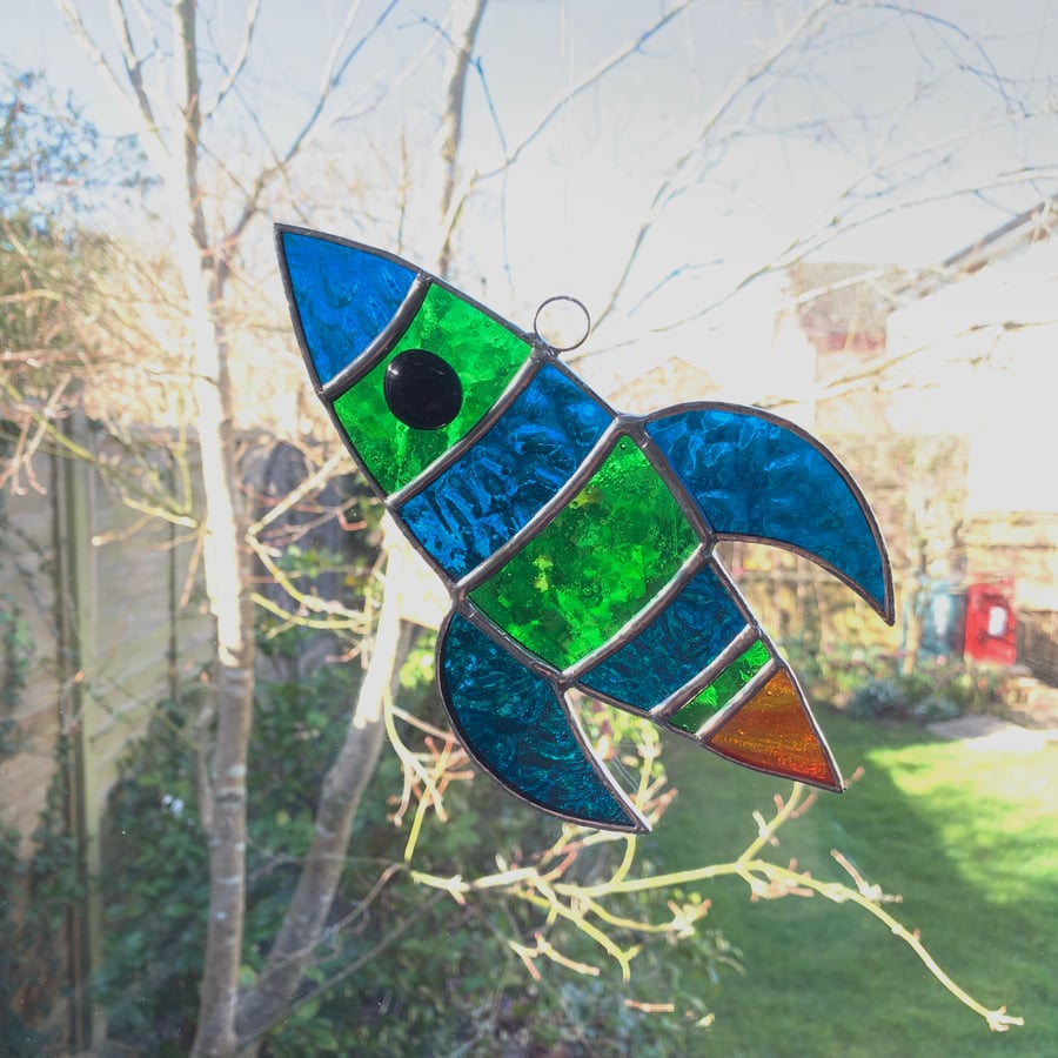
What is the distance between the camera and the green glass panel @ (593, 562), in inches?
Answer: 14.0 inches, roughly.
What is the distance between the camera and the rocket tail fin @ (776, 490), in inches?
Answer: 13.6 inches, roughly.
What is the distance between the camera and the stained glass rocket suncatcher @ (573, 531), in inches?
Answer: 14.0 inches, roughly.
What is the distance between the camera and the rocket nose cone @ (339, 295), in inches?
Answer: 13.6 inches, roughly.
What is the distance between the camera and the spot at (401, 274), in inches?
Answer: 13.5 inches, roughly.
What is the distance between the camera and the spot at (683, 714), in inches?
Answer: 14.1 inches, roughly.
